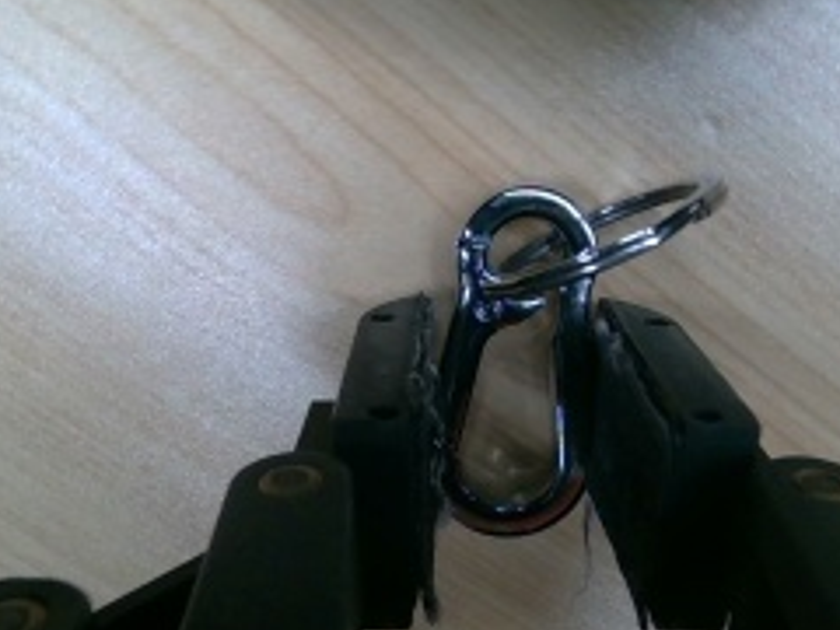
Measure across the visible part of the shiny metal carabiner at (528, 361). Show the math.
Real size ≈ 1.7 cm
Endpoints: (443, 356), (586, 365)
Size in pixels = sqrt((586 - 443)^2 + (365 - 356)^2) = 143 px
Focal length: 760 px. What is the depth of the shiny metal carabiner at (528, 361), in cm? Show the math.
Depth = focal length * real size / size in pixels = 760 * 1.7 / 143 = 9.0 cm
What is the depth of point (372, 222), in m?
0.10
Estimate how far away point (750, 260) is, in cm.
10.7
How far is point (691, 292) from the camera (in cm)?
10.8
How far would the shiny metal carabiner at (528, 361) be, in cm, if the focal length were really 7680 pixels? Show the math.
Depth = focal length * real size / size in pixels = 7680 * 1.7 / 143 = 91.3 cm
